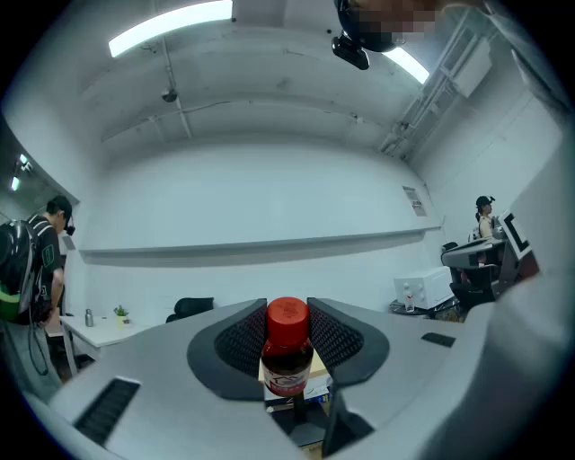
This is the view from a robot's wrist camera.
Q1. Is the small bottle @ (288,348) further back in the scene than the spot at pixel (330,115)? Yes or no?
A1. No

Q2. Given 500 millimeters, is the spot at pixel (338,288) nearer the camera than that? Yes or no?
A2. No

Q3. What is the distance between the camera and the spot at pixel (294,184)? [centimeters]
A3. 138.8 centimeters

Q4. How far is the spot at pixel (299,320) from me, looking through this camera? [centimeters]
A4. 9.1 centimeters

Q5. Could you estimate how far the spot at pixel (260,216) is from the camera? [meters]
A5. 1.171 meters

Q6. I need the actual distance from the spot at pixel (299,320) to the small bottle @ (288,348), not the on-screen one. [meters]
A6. 0.028 meters

